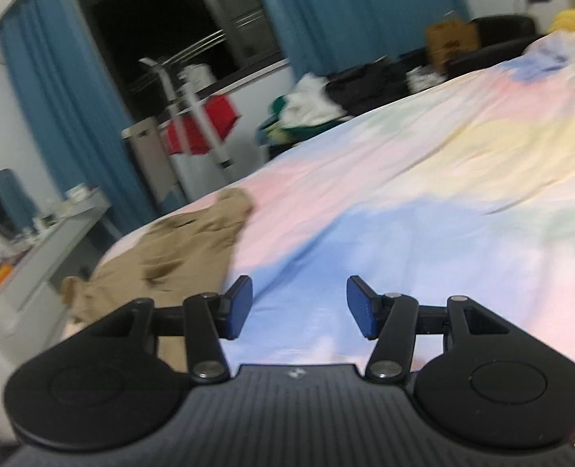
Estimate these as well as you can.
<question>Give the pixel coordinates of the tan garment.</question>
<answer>188,243</answer>
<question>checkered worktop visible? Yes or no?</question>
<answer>No</answer>
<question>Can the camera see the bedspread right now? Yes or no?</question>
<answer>Yes</answer>
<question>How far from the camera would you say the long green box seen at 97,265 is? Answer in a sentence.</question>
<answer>I don't see the long green box anywhere in the frame.</answer>
